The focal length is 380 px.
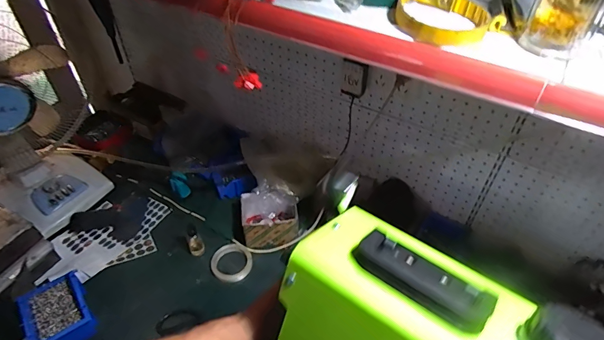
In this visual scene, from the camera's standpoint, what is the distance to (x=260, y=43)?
3.087ft

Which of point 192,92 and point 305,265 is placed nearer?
point 305,265

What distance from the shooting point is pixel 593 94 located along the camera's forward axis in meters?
0.39

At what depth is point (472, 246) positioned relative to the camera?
95.5cm

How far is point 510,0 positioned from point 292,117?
639mm

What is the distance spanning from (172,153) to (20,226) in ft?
1.32

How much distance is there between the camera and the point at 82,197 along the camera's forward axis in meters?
1.02

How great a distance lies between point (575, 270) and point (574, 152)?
295 mm

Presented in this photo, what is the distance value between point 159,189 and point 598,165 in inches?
40.33

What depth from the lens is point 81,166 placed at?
1.10 metres

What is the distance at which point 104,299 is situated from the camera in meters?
0.88

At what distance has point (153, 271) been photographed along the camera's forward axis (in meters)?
0.94

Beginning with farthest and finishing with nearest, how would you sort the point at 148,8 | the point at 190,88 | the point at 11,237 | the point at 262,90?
the point at 190,88 → the point at 148,8 → the point at 262,90 → the point at 11,237

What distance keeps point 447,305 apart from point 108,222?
3.077ft

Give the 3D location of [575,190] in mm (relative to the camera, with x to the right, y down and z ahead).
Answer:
(537, 41, 756)

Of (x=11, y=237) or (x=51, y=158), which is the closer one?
(x=11, y=237)

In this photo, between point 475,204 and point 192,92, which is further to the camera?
point 192,92

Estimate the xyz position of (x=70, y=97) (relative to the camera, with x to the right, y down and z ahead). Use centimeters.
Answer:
(-60.1, -18.7, 99.7)

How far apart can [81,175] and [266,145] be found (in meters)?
0.52

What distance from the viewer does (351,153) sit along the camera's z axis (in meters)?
1.00

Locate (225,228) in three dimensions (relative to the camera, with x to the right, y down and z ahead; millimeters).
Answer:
(-207, 158, 1037)

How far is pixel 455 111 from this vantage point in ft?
2.61

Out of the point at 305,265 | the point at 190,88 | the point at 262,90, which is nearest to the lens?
the point at 305,265
